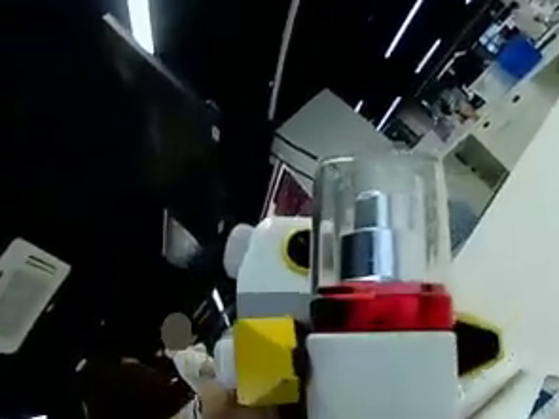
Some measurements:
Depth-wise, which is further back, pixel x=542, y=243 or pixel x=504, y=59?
pixel x=504, y=59
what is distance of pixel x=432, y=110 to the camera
approximately 5.36 m
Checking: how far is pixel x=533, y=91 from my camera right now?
approximately 2.16 m
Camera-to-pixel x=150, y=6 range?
approximately 1.89 m
